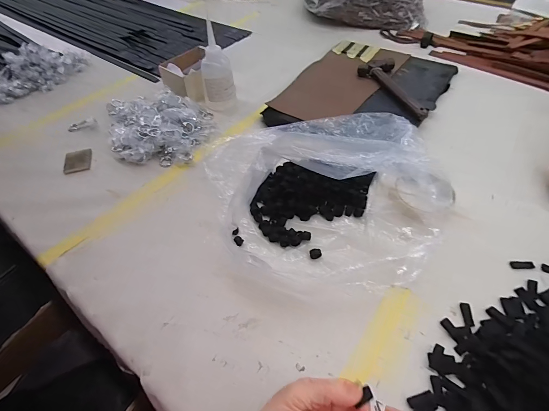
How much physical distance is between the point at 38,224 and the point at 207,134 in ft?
1.012

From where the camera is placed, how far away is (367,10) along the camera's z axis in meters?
0.816

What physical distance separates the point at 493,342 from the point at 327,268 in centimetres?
18.5

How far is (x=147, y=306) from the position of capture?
13.98 inches

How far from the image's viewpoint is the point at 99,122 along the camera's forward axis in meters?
0.576

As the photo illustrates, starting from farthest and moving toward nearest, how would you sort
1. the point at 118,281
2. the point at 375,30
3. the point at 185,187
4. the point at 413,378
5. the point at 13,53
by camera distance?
the point at 375,30 > the point at 13,53 > the point at 185,187 > the point at 118,281 > the point at 413,378

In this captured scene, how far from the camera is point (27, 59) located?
2.056 ft

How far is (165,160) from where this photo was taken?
0.525 metres

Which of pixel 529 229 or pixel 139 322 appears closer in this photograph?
pixel 139 322

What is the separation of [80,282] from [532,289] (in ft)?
1.818

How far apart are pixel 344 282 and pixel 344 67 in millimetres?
512

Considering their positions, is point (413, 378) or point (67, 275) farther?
point (67, 275)

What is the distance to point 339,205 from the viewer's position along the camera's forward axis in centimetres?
45.1

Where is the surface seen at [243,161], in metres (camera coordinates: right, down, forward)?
(-0.049, -0.068, 0.473)

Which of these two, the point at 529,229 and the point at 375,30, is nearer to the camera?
the point at 529,229

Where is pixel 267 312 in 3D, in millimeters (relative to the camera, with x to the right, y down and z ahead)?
(-8, 127, 358)

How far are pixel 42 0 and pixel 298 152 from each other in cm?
121.4

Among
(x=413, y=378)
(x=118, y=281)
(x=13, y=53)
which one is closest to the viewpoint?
(x=413, y=378)

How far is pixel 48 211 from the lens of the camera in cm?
46.2

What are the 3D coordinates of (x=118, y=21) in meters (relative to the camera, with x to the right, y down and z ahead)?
(-0.452, -0.532, 0.868)

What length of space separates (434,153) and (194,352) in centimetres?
50.0

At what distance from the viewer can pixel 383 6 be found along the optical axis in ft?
2.659

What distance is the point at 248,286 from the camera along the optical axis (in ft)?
1.224
